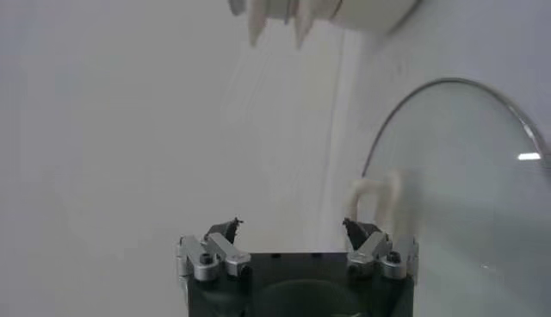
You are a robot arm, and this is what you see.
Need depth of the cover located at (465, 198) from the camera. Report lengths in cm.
21.9 centimetres.
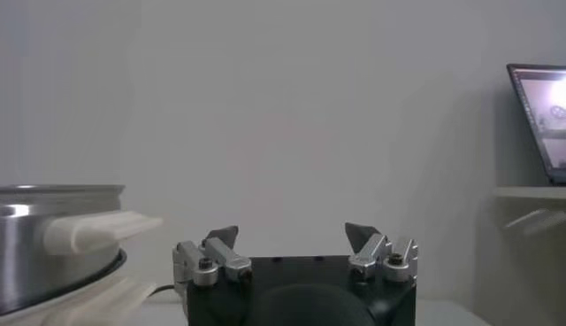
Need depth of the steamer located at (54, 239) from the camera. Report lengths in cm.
18.4 centimetres.
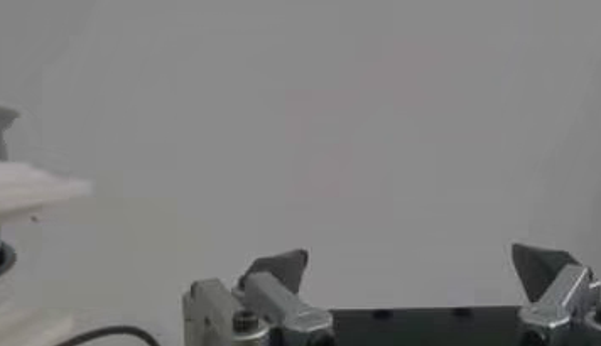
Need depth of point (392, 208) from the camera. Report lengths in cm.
56.5 centimetres.
